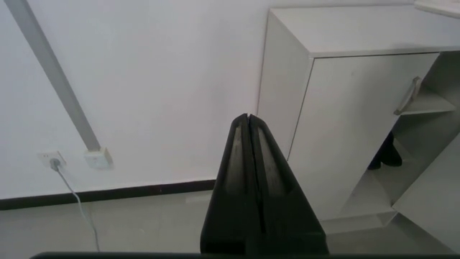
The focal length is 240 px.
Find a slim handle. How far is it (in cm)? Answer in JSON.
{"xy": [411, 96], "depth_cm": 45.9}
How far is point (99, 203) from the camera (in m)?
0.93
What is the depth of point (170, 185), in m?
0.94
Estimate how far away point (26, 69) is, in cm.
58.8
